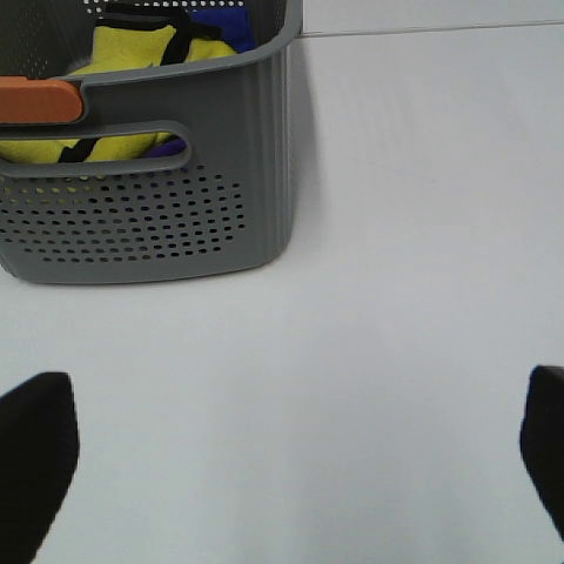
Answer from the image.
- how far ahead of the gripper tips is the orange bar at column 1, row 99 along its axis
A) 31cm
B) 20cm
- B
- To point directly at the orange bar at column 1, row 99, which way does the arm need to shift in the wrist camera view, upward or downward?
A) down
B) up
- B
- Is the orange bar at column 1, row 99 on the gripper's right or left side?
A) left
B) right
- A
